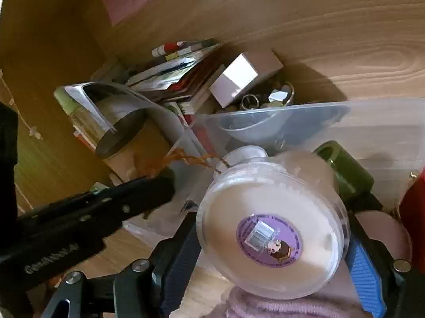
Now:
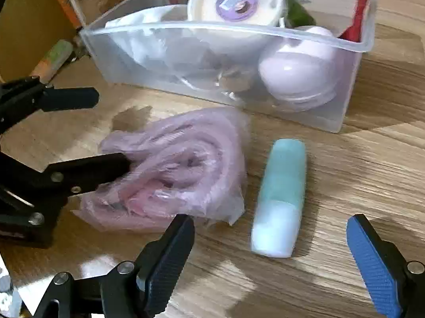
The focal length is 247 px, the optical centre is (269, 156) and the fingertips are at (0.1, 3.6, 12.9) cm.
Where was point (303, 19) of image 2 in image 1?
[361, 184]
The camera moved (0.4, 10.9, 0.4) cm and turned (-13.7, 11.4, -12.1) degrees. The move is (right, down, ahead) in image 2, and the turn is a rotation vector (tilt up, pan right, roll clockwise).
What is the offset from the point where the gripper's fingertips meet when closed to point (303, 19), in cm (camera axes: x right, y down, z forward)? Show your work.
Same point in image 1: (361, 184)
Lens distortion: too large to triangulate
Depth by eye ≈ 19.5 cm
Right of the camera ≈ 3.1 cm
Down from the camera ≈ -12.4 cm
Offset = (right, down, depth) - fingertips = (3.1, -12.4, 19.5) - (0.1, 3.6, 12.9) = (3.0, -16.0, 6.6) cm
Between the fingers? no
